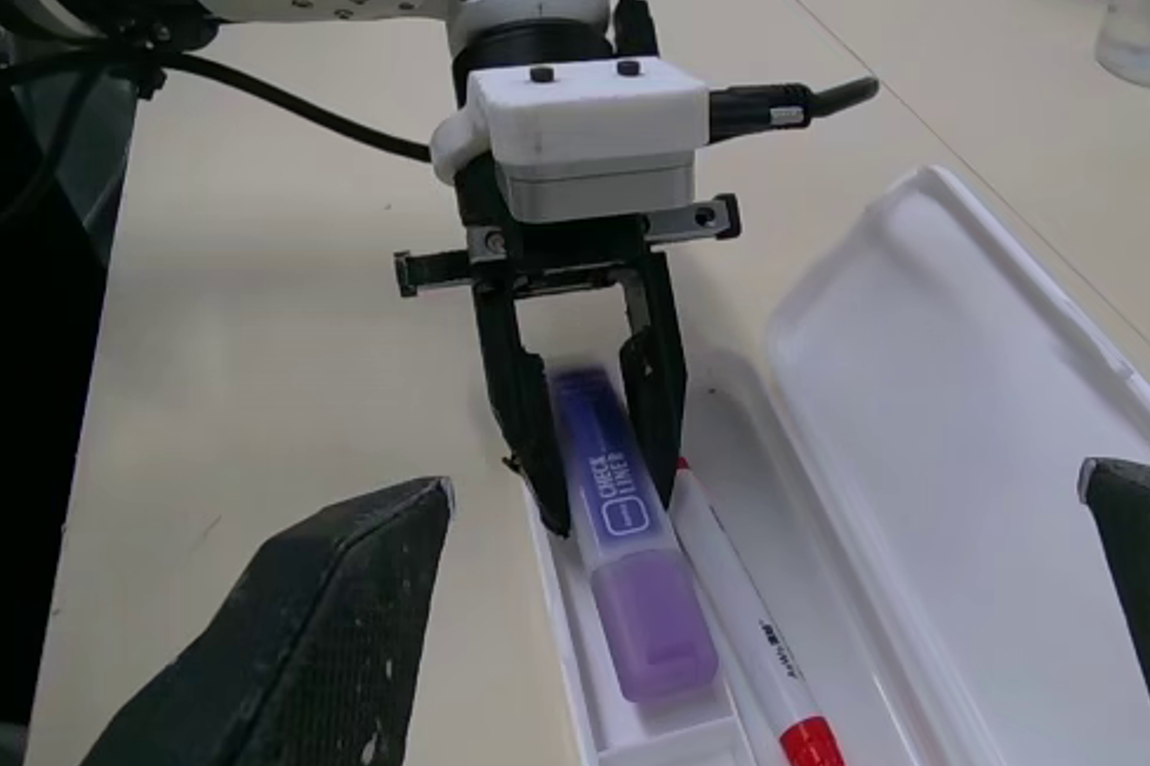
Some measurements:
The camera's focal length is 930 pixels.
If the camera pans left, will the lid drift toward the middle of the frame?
no
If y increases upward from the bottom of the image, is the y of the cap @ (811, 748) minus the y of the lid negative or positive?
negative
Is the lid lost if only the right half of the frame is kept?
no
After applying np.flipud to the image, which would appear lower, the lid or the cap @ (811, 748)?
the lid
